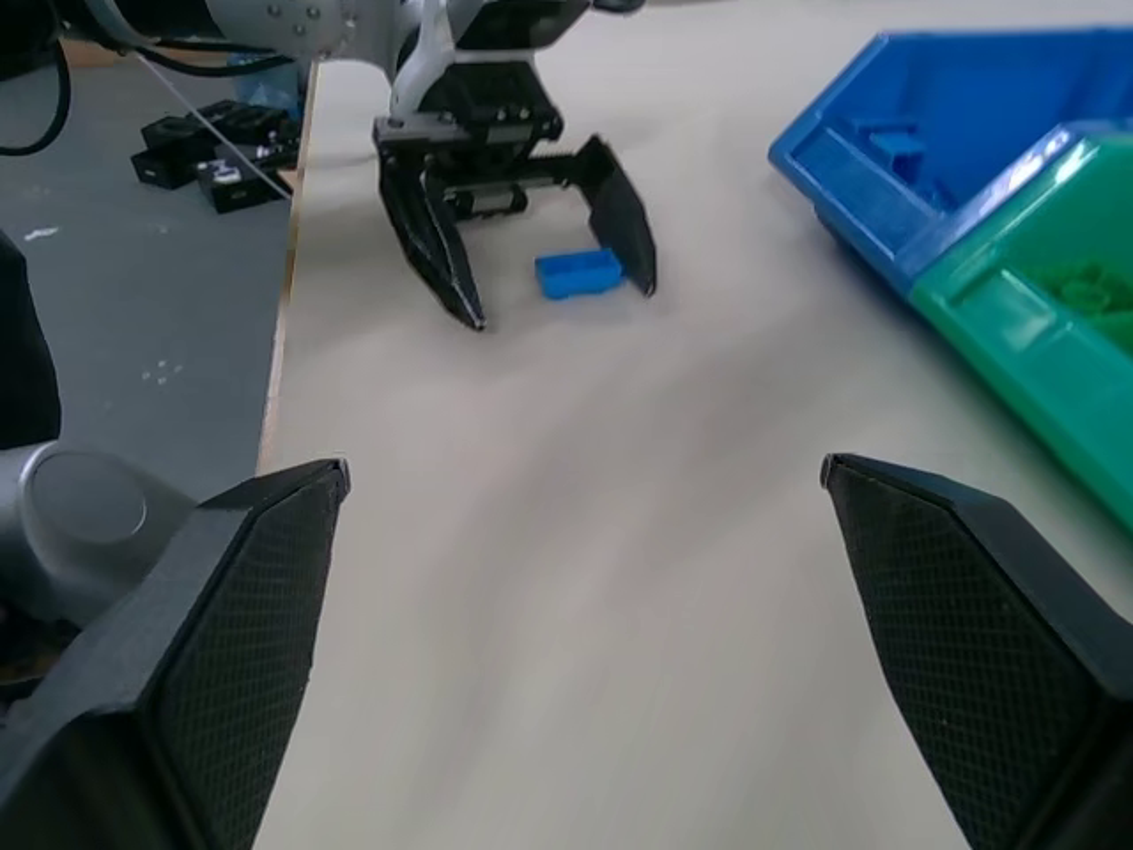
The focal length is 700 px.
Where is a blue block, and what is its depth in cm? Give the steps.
Location: (592, 273)
Opposite edges: (538, 279), (621, 268)
Apparent size = sqrt((621 - 538)^2 + (279 - 268)^2) = 84 px
Physical size ≈ 3.4 cm
Depth = focal length * physical size / apparent size = 700 * 3.4 / 84 = 28.3 cm
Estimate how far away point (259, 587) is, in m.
0.071
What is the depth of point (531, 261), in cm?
30.1
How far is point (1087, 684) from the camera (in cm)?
5.7
